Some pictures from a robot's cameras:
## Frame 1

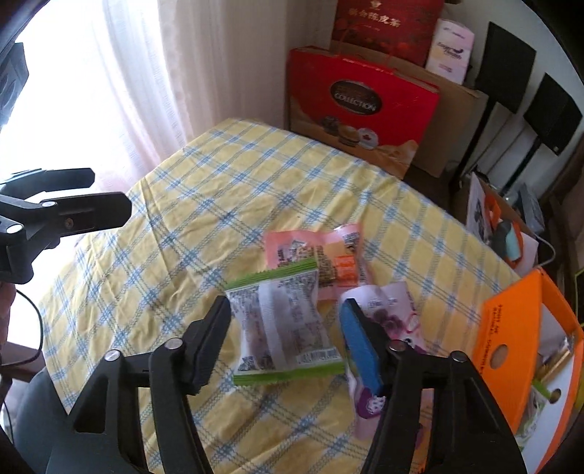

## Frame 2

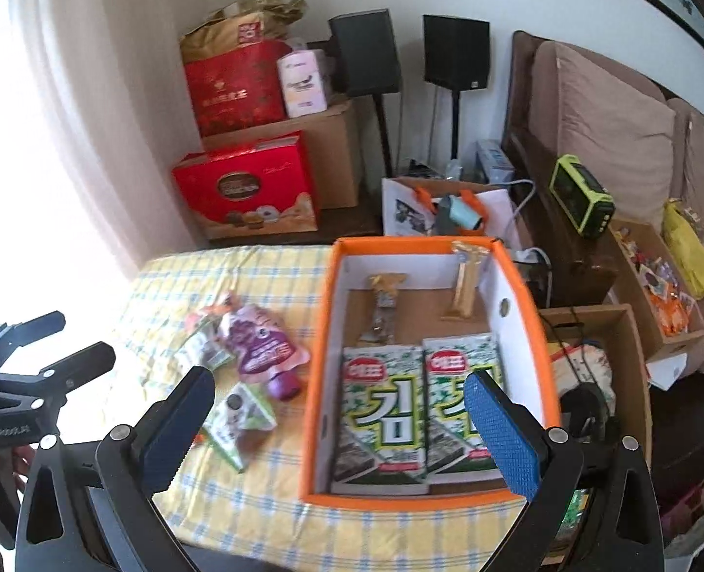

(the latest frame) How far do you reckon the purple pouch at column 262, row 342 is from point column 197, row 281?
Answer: 18 cm.
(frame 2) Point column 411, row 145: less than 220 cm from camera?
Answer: Yes.
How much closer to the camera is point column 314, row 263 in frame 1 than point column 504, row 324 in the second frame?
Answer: 12 cm.
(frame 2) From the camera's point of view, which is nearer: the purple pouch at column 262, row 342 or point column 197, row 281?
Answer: The purple pouch at column 262, row 342.
